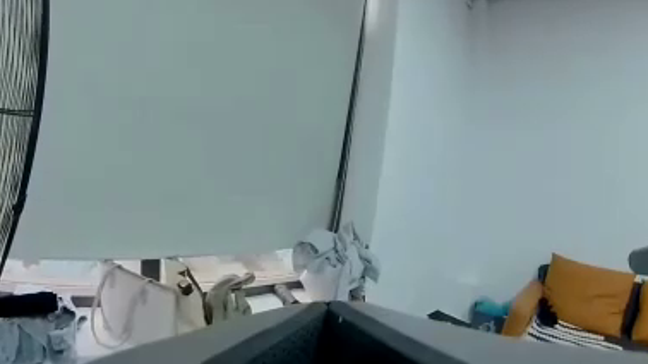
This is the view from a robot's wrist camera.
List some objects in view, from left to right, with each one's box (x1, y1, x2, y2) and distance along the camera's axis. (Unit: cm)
1. white handbag: [91, 261, 178, 349], 64.4 cm
2. grey cloth: [291, 223, 381, 300], 109.1 cm

